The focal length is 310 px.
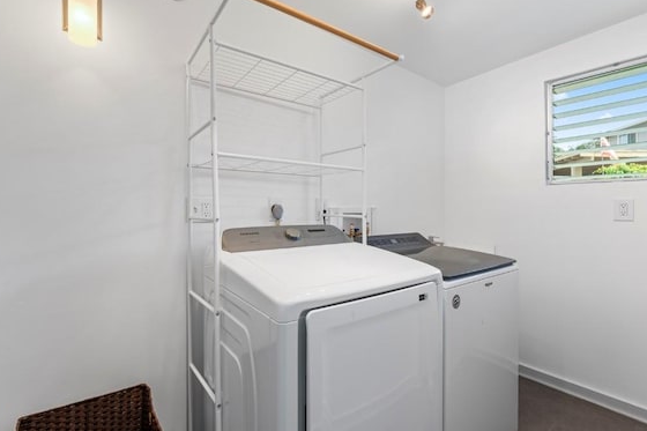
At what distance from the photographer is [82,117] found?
1239 millimetres

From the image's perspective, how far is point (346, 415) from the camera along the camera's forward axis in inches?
37.1

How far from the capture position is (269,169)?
66.6 inches

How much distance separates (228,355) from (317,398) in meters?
0.41

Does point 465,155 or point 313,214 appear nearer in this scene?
point 313,214

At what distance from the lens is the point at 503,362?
1.51 metres

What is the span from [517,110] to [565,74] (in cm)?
35

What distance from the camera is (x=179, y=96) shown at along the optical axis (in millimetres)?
1438

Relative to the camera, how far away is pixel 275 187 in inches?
67.7

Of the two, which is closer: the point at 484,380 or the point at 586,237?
the point at 484,380

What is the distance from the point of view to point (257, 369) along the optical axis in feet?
3.10

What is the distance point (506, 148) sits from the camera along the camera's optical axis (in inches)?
92.1

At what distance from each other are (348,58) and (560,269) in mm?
2053

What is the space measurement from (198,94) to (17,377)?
4.29ft

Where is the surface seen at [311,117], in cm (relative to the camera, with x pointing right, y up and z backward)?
(-7, 60, -186)

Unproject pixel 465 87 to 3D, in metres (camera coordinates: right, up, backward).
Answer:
(1.24, 1.12, -2.59)

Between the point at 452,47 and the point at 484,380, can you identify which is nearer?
the point at 484,380

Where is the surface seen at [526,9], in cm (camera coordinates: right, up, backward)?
(115, 117, -165)

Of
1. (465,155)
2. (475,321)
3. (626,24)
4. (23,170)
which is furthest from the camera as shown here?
(465,155)

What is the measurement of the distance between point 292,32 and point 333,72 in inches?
13.1

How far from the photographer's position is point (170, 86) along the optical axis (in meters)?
1.42

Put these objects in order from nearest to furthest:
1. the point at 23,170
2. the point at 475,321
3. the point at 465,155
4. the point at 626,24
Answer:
the point at 23,170, the point at 475,321, the point at 626,24, the point at 465,155

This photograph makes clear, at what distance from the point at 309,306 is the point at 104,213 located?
992 mm
